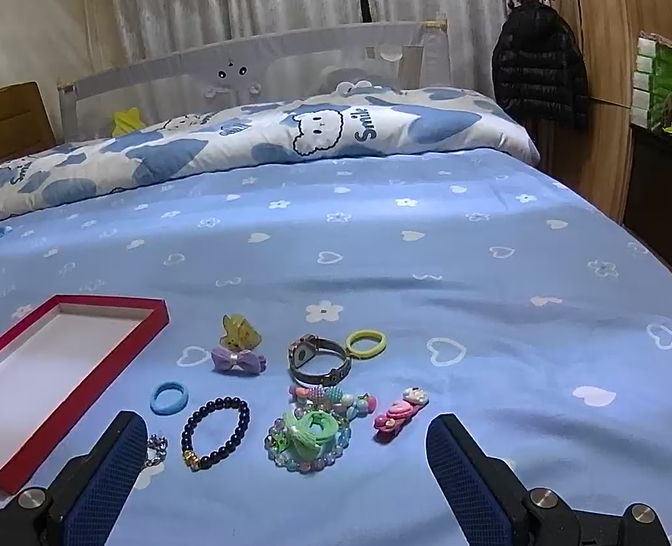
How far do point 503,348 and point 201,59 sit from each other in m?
1.75

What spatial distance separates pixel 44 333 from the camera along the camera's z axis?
0.43m

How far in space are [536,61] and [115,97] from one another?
218.9cm

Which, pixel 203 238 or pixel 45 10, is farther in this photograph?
pixel 45 10

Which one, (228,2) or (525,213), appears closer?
(525,213)

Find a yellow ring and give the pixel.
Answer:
[366, 344]

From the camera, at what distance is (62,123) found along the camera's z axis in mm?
1639

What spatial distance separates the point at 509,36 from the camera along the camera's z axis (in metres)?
1.80

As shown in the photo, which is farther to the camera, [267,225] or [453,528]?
[267,225]

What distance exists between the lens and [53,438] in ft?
0.84

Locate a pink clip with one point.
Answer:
(399, 411)

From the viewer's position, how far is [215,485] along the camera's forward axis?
235 millimetres

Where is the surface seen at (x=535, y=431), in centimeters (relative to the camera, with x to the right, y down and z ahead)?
(14.9, 10.9, 24.7)

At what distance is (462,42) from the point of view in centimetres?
202.7

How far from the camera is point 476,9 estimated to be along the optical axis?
193.0 cm

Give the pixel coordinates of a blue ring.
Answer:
(169, 398)

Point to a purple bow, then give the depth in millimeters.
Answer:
(238,360), 345 millimeters

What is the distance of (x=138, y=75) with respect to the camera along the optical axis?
5.123ft

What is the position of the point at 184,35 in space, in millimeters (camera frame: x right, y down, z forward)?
(-887, -1525, 2056)

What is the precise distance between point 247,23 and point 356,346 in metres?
2.32

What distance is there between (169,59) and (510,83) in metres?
1.78

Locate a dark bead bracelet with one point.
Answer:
[214,433]

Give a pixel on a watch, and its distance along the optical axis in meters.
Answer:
[318, 359], 0.366 meters
